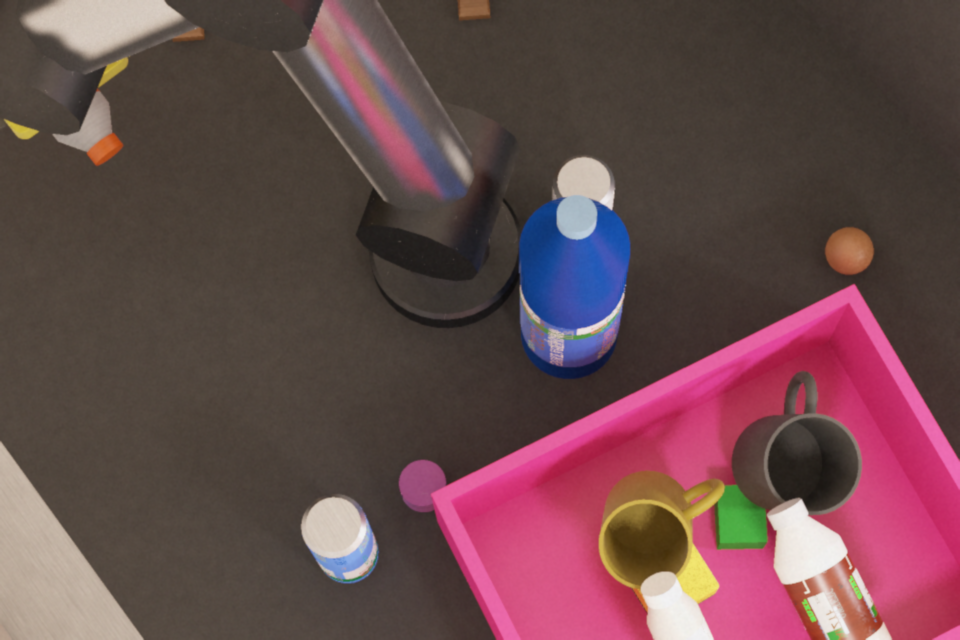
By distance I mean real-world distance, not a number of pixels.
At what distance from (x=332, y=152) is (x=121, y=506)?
0.383m

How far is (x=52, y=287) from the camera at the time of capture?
5.726ft

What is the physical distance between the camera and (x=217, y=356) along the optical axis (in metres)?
1.722

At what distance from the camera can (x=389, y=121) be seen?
1392mm

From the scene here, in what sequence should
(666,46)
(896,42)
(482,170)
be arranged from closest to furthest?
1. (482,170)
2. (896,42)
3. (666,46)

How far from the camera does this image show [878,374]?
5.283ft

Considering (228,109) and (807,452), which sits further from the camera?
(228,109)

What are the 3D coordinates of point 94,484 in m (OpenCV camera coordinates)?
(-0.345, 0.147, 1.689)

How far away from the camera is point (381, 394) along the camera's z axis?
170.7 cm

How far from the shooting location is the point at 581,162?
5.329ft

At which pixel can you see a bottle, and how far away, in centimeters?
(672, 610), 149.7 centimeters

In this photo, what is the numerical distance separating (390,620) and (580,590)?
0.550 ft

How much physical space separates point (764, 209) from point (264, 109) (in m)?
0.480

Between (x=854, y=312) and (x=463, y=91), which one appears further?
(x=463, y=91)

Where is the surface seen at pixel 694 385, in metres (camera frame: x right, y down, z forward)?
(0.182, 0.056, 1.603)

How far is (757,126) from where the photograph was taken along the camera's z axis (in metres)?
1.774

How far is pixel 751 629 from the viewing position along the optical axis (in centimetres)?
163.3

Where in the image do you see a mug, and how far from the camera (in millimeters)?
(797, 456), 1635 millimeters

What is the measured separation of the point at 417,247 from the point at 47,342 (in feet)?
1.300
